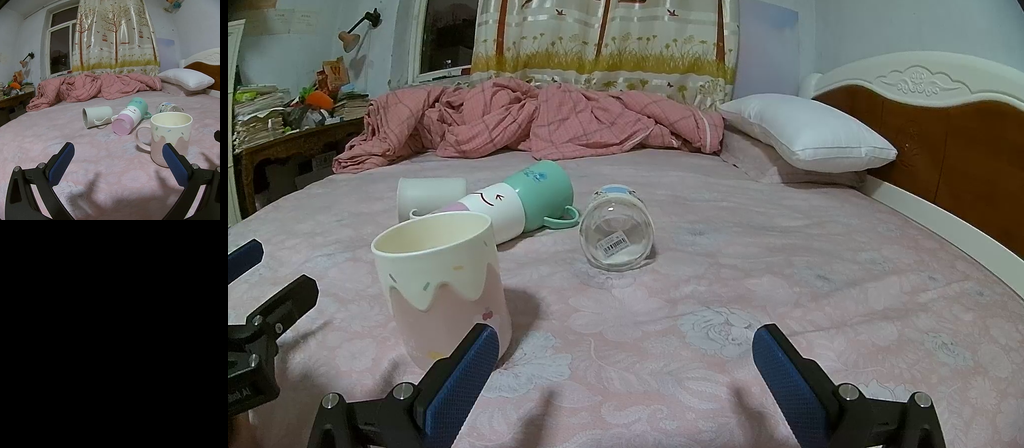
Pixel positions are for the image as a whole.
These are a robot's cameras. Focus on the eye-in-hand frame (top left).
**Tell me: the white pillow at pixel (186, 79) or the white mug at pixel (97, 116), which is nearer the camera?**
the white mug

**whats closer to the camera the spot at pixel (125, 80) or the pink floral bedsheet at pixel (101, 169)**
the pink floral bedsheet at pixel (101, 169)

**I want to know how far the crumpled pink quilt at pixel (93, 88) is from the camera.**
~1.038 metres

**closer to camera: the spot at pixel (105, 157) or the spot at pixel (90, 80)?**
the spot at pixel (105, 157)

